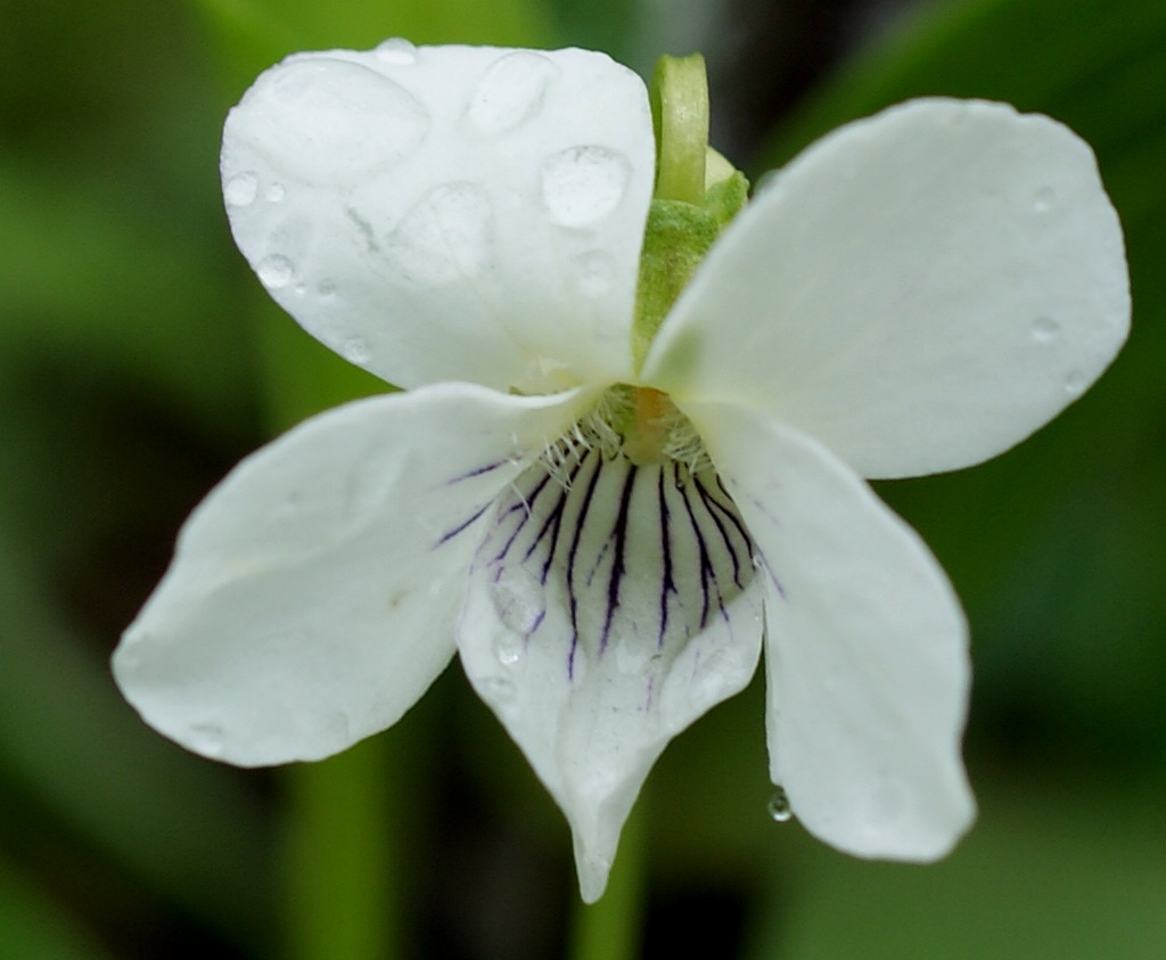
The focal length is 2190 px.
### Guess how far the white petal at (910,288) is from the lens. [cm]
4.2 cm

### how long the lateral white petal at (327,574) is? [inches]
0.4 in

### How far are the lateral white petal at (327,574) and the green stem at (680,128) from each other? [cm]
1.3 cm

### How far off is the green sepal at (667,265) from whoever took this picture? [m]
0.047 m

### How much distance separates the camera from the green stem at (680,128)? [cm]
4.8 cm

